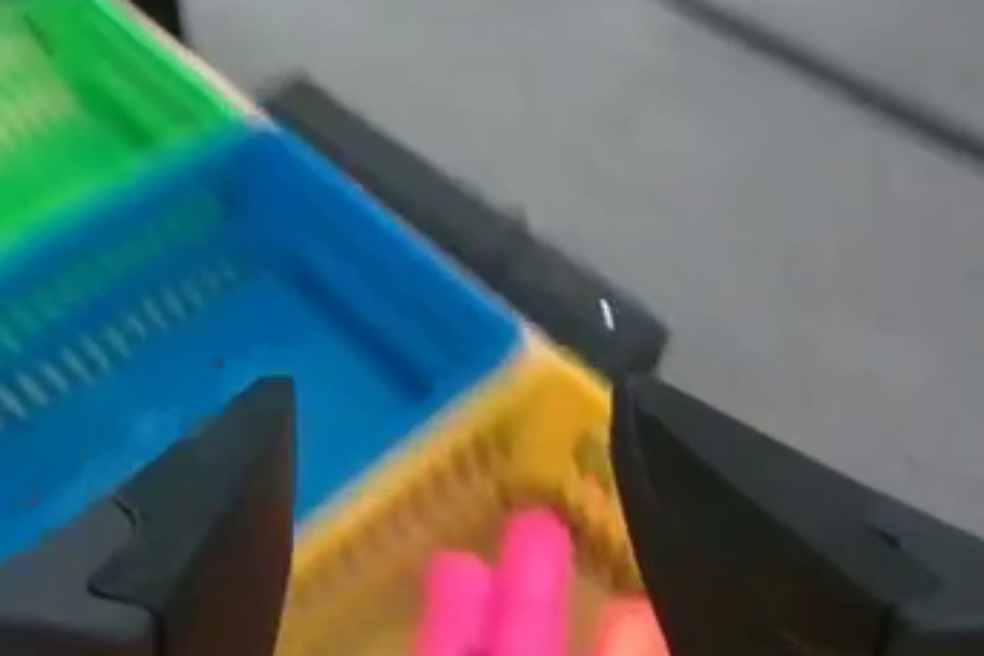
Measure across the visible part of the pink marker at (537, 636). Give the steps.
True size: about 1.8 cm
Edge pixels: (489, 633), (564, 638)
Apparent size = sqrt((564 - 489)^2 + (638 - 633)^2) = 75 px
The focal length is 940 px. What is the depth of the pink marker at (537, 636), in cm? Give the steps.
Distance = focal length * true size / apparent size = 940 * 1.8 / 75 = 22.6 cm
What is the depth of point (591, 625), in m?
0.23
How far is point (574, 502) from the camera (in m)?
0.23
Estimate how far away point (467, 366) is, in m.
0.24
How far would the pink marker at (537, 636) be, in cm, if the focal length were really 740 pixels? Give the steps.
Distance = focal length * true size / apparent size = 740 * 1.8 / 75 = 17.8 cm
